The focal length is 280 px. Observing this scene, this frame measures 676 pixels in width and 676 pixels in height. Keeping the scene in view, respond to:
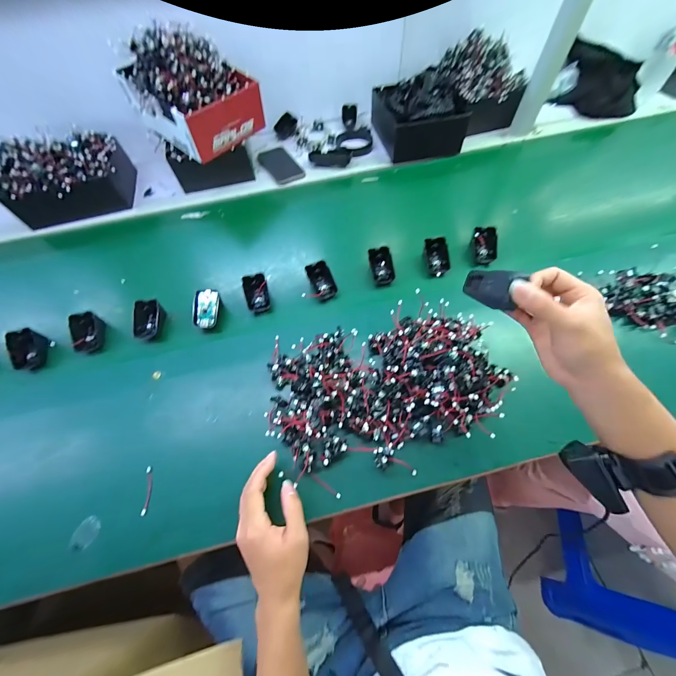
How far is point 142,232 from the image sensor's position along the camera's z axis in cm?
72.8

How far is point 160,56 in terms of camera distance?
0.532 m

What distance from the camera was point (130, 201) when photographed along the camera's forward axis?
2.279 ft

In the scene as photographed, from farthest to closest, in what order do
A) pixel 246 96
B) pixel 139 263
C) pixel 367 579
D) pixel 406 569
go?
pixel 139 263 > pixel 246 96 > pixel 367 579 > pixel 406 569

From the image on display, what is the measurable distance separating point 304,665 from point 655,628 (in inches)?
33.37

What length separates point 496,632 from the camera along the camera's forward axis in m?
0.391

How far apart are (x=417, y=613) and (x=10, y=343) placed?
30.41 inches

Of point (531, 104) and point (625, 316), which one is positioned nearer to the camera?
point (625, 316)

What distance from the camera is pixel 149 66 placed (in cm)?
53.9

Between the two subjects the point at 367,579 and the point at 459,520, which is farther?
the point at 367,579

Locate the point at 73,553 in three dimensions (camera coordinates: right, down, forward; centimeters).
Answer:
(-34.9, 28.5, 37.6)

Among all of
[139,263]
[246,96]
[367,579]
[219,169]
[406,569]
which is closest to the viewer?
[406,569]

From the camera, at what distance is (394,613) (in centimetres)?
39.7

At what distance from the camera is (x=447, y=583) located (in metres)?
0.408

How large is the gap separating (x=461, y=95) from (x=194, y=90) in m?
0.614

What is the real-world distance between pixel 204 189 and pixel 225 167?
79mm

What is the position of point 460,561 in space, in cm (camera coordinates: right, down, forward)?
(17.9, 32.8, 41.7)

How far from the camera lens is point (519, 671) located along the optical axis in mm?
351

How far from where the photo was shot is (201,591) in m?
0.430

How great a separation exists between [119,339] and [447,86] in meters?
0.923

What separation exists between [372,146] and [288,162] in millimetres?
229

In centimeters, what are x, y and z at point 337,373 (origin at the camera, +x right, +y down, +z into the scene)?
(0.0, 5.4, 43.6)

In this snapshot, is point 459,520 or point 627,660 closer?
point 459,520
